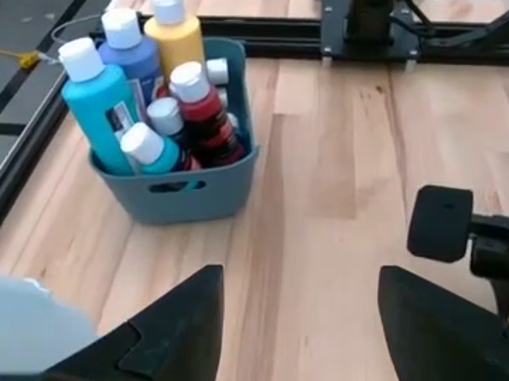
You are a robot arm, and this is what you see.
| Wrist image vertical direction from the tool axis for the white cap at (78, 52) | up |
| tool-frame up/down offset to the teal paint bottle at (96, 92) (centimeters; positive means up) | +2.2 |
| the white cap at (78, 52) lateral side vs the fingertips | left |
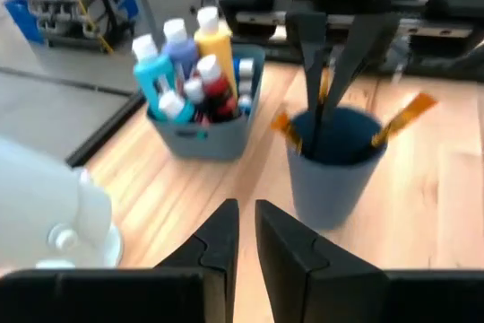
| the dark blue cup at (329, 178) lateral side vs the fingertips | right |
